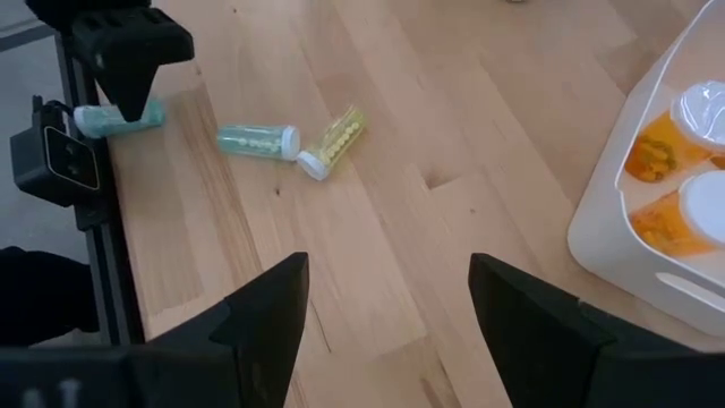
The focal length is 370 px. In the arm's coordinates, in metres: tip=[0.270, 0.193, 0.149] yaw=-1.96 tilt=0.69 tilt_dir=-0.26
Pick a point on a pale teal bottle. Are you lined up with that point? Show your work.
Pale teal bottle: pixel (270, 142)
Where the gripper would land if lowered straight down: (401, 304)
Offset right in the image ≈ -0.097 m
Offset up in the image ≈ 0.121 m
Image right, in the arm's axes = (cos(yaw), sin(yaw)) = (cos(-1.96), sin(-1.96)) = (-0.379, -0.925)
Image up, in the arm's axes = (-sin(yaw), cos(yaw)) = (0.925, -0.379)
Move = offset right * image right + offset up * image up = -0.097 * (-0.379, -0.925) + 0.121 * (0.925, -0.379) = (0.149, 0.044) m
Goal = tip + move = (0.270, 0.193) + (0.149, 0.044) = (0.419, 0.237) m
Distance to move = sqrt(0.149^2 + 0.044^2) = 0.155 m
Lined up (within 0.02 m)? 0.155 >= 0.02, so no
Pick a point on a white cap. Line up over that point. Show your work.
White cap: pixel (704, 188)
Where the gripper would land if lowered straight down: (401, 304)
Offset right in the image ≈ 0.176 m
Offset up in the image ≈ 0.059 m
Image right, in the arm's axes = (cos(yaw), sin(yaw)) = (cos(-1.96), sin(-1.96)) = (-0.379, -0.925)
Image up, in the arm's axes = (-sin(yaw), cos(yaw)) = (0.925, -0.379)
Move = offset right * image right + offset up * image up = 0.176 * (-0.379, -0.925) + 0.059 * (0.925, -0.379) = (-0.012, -0.185) m
Goal = tip + move = (0.270, 0.193) + (-0.012, -0.185) = (0.258, 0.008) m
Distance to move = sqrt((-0.012)^2 + (-0.185)^2) = 0.185 m
Lined up before the move (within 0.02 m)? 0.185 >= 0.02, so no
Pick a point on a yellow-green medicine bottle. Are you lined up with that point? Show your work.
Yellow-green medicine bottle: pixel (318, 158)
Where the gripper would land if lowered straight down: (401, 304)
Offset right in the image ≈ -0.058 m
Offset up in the image ≈ 0.106 m
Image right, in the arm's axes = (cos(yaw), sin(yaw)) = (cos(-1.96), sin(-1.96)) = (-0.379, -0.925)
Image up, in the arm's axes = (-sin(yaw), cos(yaw)) = (0.925, -0.379)
Move = offset right * image right + offset up * image up = -0.058 * (-0.379, -0.925) + 0.106 * (0.925, -0.379) = (0.120, 0.013) m
Goal = tip + move = (0.270, 0.193) + (0.120, 0.013) = (0.390, 0.206) m
Distance to move = sqrt(0.120^2 + 0.013^2) = 0.121 m
Lined up (within 0.02 m)? 0.121 >= 0.02, so no
